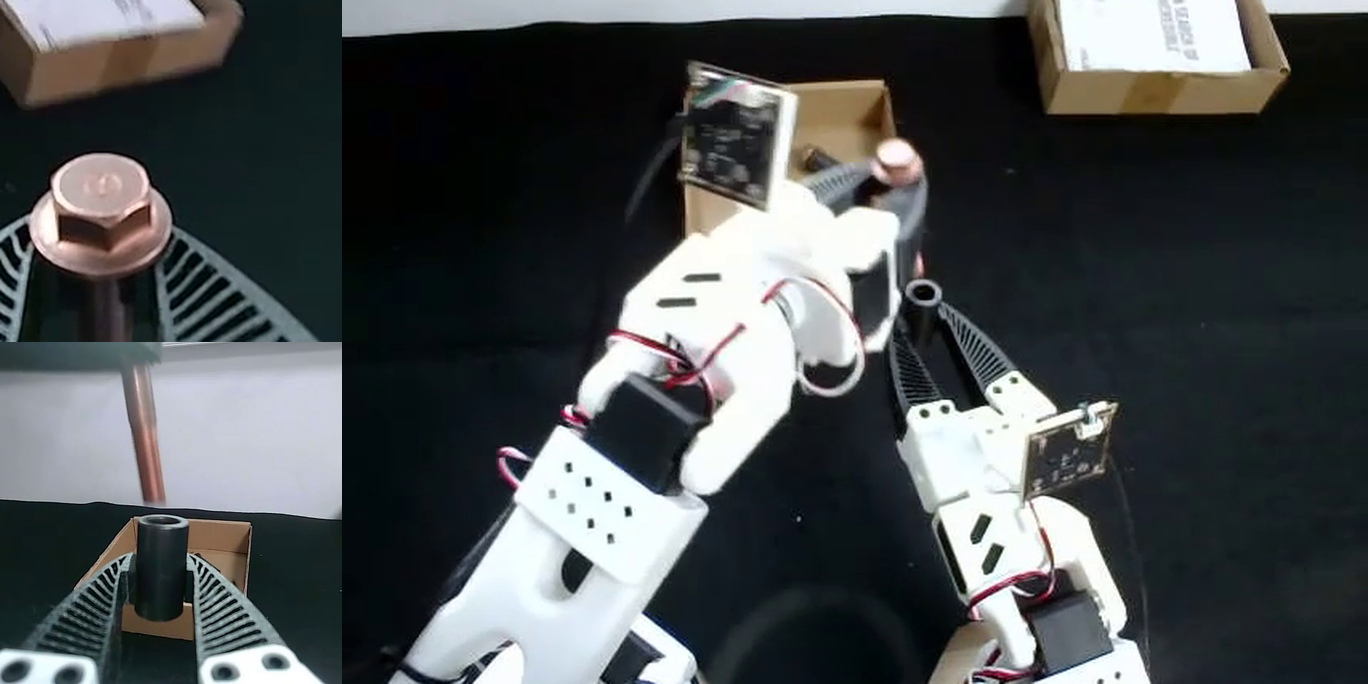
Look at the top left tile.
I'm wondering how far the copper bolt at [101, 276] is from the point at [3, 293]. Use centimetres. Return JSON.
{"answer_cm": 1.5}

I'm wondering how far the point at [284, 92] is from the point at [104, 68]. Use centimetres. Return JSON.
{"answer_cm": 17.9}

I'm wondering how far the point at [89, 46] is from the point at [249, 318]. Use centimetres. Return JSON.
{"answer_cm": 38.4}

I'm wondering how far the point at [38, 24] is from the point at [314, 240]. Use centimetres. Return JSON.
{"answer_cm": 23.4}

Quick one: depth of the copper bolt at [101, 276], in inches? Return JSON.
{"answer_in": 4.3}

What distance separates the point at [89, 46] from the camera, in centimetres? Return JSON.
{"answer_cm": 46.2}

